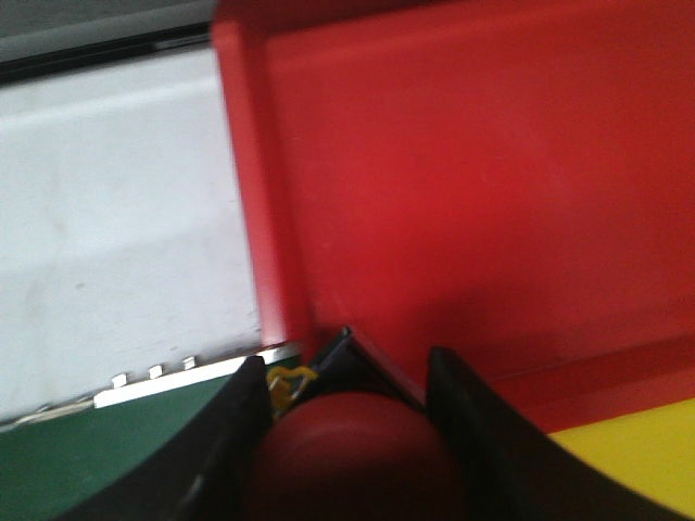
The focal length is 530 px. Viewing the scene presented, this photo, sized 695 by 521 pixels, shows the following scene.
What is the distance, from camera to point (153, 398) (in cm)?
20.8

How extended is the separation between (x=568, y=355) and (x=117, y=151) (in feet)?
0.870

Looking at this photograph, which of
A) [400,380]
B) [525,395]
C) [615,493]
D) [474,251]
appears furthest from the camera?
[474,251]

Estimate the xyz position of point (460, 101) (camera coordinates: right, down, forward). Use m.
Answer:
(0.065, -0.082, 0.300)

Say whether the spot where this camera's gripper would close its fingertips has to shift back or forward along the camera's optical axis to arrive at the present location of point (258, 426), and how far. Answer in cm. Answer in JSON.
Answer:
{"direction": "back", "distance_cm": 3.3}

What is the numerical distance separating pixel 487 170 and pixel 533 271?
60 mm

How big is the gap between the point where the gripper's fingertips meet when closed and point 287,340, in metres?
0.131

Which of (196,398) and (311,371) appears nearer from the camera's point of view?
(311,371)

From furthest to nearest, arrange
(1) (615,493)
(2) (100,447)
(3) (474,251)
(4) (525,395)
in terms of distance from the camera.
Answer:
(3) (474,251), (4) (525,395), (2) (100,447), (1) (615,493)

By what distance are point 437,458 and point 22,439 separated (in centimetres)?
19.5

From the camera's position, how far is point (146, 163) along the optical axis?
0.296 meters

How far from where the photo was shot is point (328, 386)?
0.122 metres

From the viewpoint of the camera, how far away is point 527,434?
77 mm

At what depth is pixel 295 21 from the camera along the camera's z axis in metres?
0.293

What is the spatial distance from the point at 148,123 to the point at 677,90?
29.6 cm

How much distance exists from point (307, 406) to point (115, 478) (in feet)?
0.504

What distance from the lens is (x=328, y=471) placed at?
0.268 feet

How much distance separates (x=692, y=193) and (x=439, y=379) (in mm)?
263

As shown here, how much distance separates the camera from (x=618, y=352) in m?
0.280

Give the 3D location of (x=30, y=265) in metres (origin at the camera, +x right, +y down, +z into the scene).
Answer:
(-0.166, 0.009, 0.286)

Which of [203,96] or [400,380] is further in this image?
[203,96]

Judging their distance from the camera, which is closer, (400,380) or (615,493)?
(615,493)

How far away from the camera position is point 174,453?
0.077 meters

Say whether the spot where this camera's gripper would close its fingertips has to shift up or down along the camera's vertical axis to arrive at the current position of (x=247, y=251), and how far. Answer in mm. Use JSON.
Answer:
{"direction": "up", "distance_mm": 30}

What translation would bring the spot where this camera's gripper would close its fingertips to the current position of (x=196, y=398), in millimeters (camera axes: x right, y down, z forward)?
(-60, 26, 91)

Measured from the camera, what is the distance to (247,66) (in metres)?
0.275

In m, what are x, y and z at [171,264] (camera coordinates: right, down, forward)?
(-0.092, 0.009, 0.286)
